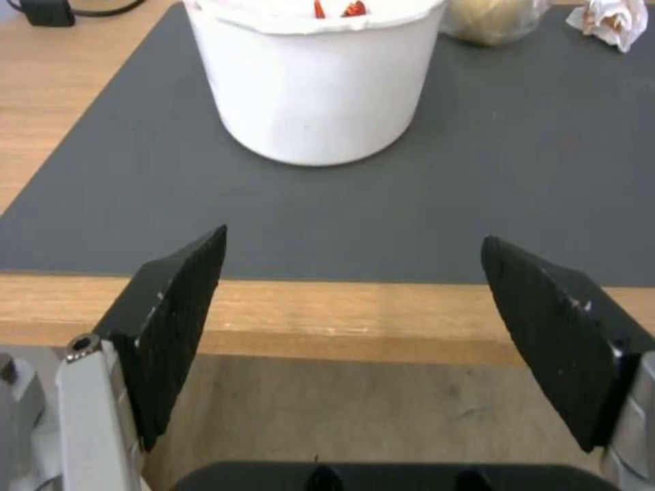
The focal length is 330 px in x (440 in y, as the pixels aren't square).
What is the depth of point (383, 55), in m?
0.200
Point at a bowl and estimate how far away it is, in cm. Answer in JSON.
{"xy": [311, 74], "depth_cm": 19.5}
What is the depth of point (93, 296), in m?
0.187
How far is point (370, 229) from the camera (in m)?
0.224
